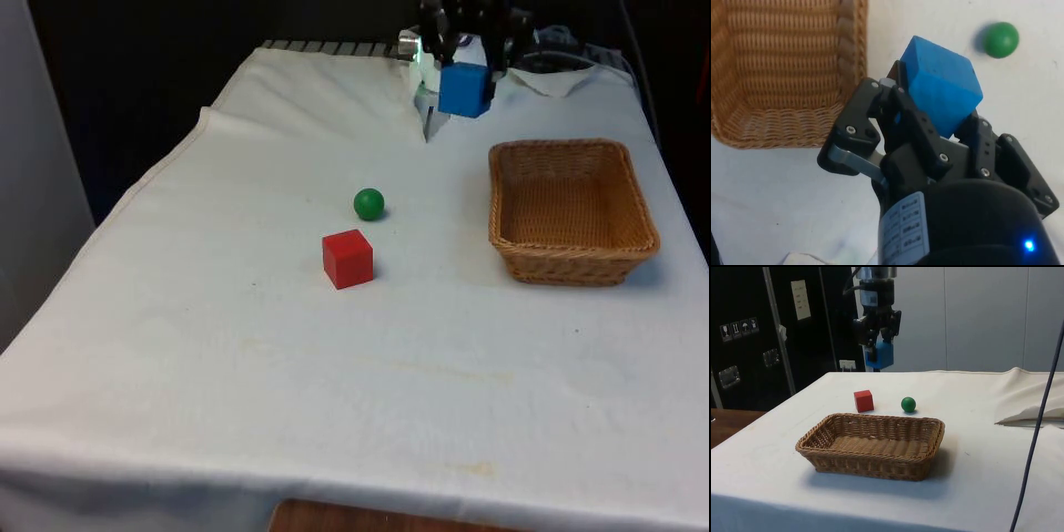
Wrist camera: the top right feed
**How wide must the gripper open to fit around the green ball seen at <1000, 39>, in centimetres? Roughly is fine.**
4

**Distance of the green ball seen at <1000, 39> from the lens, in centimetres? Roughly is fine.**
40

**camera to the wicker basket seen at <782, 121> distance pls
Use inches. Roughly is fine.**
18

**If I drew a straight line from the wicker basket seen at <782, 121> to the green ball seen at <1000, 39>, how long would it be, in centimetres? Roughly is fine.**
30

